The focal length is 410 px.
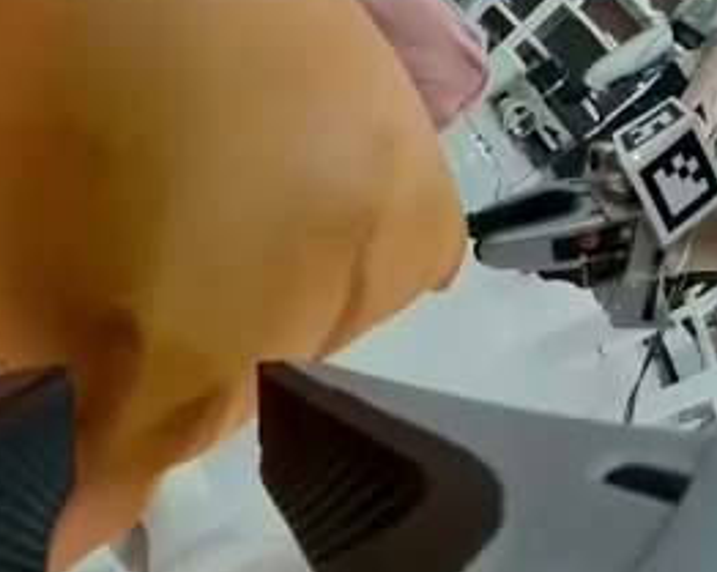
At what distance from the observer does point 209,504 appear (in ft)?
1.929

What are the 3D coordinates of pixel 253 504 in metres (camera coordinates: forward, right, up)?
(0.644, -0.139, -0.351)

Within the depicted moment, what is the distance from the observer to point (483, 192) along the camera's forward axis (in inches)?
85.55

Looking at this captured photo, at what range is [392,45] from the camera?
383mm

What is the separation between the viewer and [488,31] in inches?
139.59

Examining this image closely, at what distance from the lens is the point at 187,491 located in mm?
560

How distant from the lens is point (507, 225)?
402 millimetres

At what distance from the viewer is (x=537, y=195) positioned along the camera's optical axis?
39.1 centimetres

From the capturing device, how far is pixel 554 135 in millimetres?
3292

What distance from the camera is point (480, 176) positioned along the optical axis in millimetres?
2257
